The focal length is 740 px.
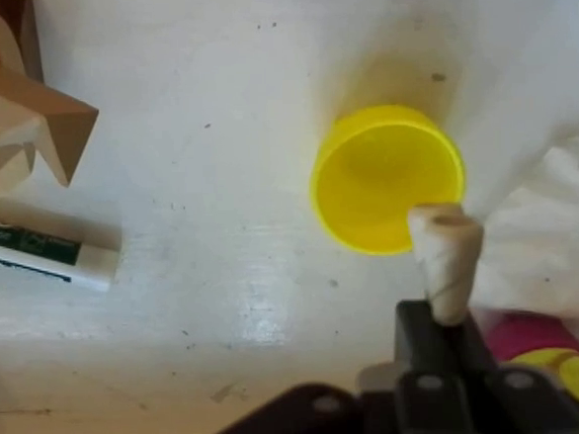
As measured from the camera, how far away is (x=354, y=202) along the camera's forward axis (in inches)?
12.06

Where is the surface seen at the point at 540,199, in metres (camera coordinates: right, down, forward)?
(0.107, -0.007, 0.317)

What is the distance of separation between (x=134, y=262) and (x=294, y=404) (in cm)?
23.3

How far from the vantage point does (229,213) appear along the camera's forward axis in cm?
32.8

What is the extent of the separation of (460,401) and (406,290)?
0.763ft

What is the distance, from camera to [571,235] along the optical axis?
1.058 ft

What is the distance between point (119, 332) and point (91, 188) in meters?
0.08

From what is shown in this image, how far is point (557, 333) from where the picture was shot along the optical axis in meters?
0.34

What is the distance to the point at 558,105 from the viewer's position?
304mm

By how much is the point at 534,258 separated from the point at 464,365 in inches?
8.11

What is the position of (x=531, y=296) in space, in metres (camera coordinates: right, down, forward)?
(0.112, 0.037, 0.339)

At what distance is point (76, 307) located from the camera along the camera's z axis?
353mm

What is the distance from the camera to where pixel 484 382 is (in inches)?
5.17

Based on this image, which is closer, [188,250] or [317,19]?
[317,19]

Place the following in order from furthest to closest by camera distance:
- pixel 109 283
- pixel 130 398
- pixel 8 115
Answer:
pixel 130 398
pixel 109 283
pixel 8 115

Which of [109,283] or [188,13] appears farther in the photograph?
[109,283]

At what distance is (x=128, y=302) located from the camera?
1.156 feet
